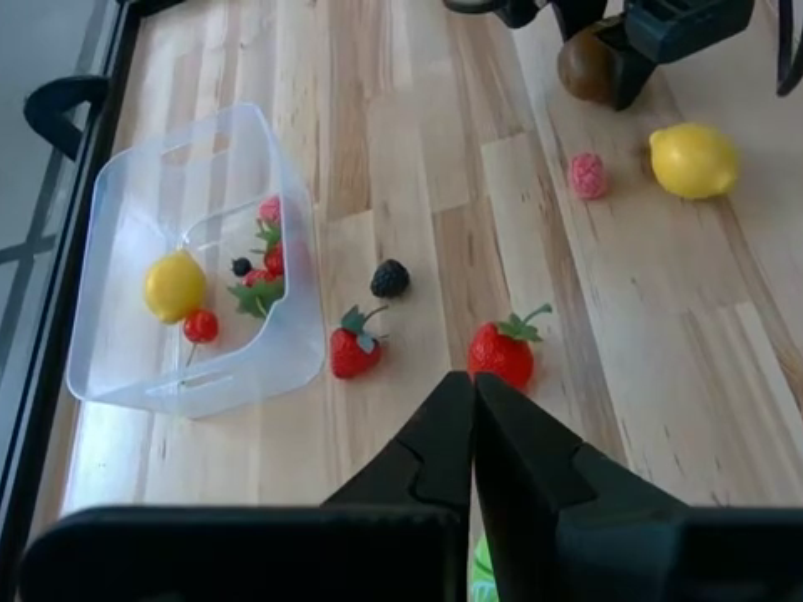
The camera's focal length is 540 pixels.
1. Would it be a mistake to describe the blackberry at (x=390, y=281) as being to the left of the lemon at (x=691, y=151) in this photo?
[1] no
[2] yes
[1] no
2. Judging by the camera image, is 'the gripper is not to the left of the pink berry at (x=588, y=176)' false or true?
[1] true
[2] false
[2] false
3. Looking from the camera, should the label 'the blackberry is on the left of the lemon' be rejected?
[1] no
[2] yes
[1] no
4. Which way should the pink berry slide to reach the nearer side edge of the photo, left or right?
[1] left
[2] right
[2] right
